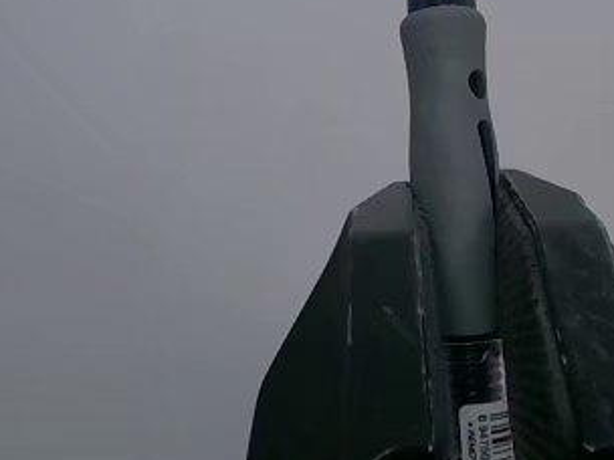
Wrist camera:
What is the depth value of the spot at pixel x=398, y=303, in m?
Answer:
0.070 metres.
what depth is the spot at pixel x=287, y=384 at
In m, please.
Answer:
0.068 metres.
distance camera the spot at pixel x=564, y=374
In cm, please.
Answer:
6.2 centimetres.
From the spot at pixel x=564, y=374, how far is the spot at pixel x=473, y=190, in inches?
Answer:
1.3 inches.
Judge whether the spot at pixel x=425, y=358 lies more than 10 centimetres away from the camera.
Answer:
No.
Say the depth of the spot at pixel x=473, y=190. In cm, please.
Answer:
9.2 centimetres.
